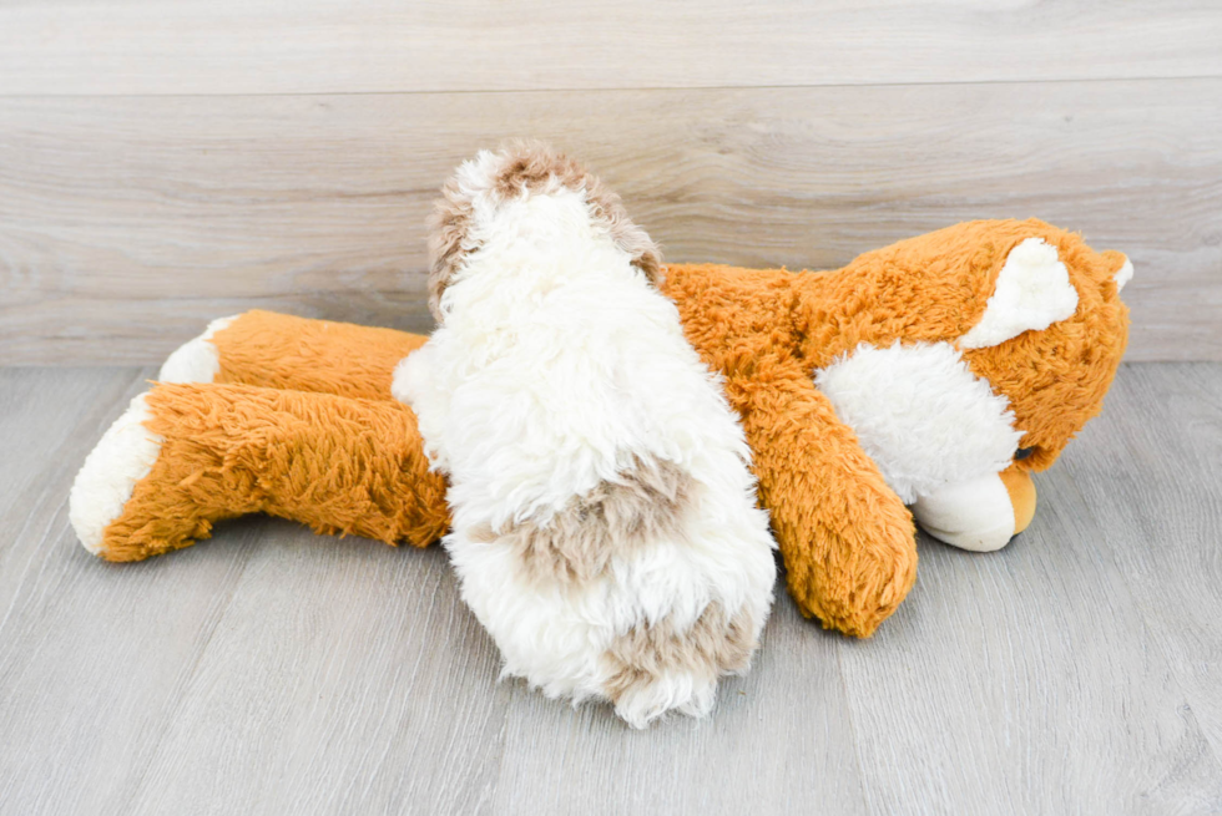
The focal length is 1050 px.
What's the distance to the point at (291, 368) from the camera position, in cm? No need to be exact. About 61 cm
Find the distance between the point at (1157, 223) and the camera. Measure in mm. About 667 mm
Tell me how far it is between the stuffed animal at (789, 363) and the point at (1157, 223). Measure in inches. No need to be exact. About 12 in
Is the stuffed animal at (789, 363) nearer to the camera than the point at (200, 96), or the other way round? The stuffed animal at (789, 363)
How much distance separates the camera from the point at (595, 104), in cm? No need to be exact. About 63 cm
